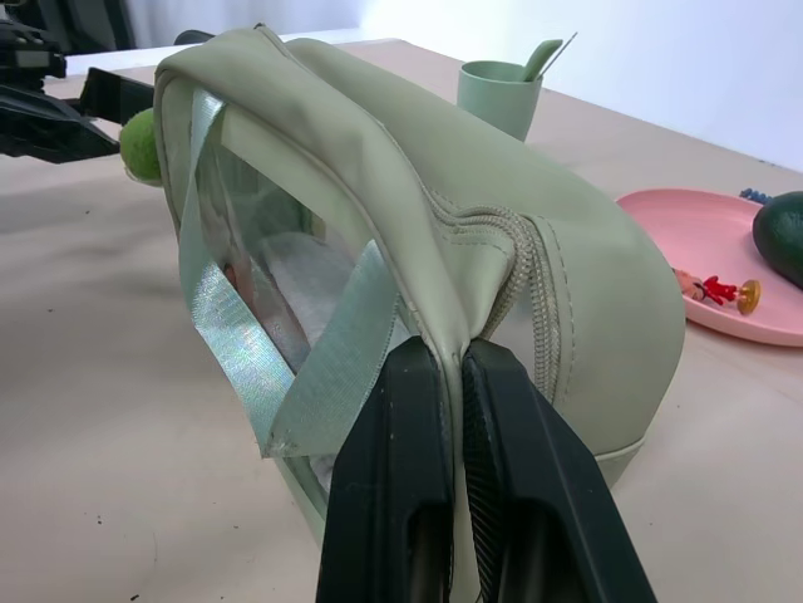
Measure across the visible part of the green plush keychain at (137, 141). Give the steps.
True size ≈ 3.4 cm
Edges: (134, 115), (143, 183)
Size in pixels = sqrt((143 - 134)^2 + (183 - 115)^2) = 69 px
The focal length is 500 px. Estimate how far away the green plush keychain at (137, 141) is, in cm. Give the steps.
Depth = focal length * true size / size in pixels = 500 * 3.4 / 69 = 24.6 cm
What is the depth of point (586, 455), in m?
0.07
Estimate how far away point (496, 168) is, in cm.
14.8
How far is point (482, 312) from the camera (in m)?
0.10
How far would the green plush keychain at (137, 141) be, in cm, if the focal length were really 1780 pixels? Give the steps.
Depth = focal length * true size / size in pixels = 1780 * 3.4 / 69 = 87.7 cm
